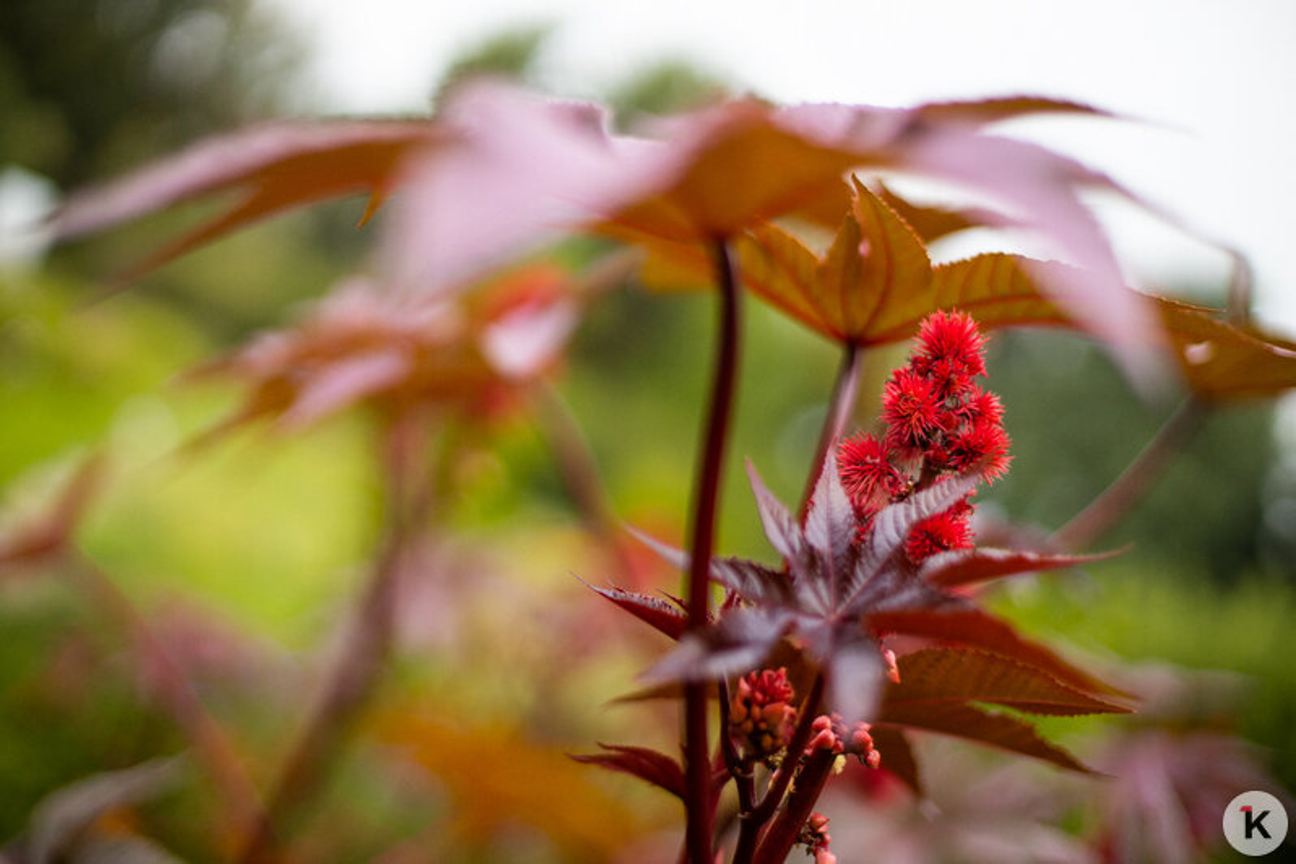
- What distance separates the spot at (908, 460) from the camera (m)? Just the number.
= 0.561
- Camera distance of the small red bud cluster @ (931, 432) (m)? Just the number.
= 0.552
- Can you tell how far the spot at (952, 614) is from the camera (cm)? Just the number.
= 45.4
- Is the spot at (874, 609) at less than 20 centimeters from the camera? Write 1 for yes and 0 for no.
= 0
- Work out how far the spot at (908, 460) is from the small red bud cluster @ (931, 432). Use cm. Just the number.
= 1.9
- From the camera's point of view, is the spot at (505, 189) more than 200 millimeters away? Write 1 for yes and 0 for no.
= 1
